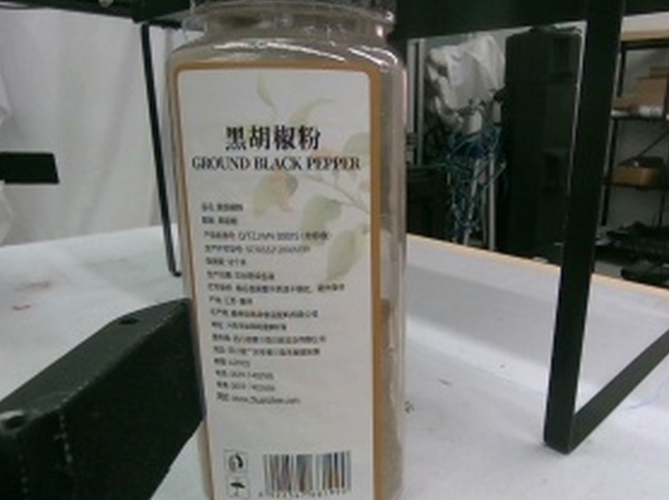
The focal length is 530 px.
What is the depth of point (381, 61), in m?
0.147
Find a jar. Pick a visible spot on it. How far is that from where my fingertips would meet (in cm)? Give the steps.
Where the fingertips would meet: at (447, 315), depth ≈ 11.2 cm
Jar: at (287, 87), depth ≈ 14.0 cm
Forward = object depth − fingertip depth = 14.0 − 11.2 = 2.8 cm
Right of the fingertips ≈ -4.1 cm
Down from the fingertips ≈ -5.9 cm
Total distance = √(forward² + right² + down²) = √(2.8² + (-4.1)² + (-5.9)²) = 7.7 cm
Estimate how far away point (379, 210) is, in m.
0.154
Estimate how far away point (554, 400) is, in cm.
21.5
